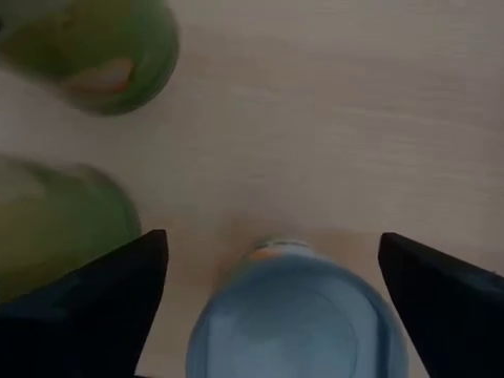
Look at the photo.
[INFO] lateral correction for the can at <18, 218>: Left.
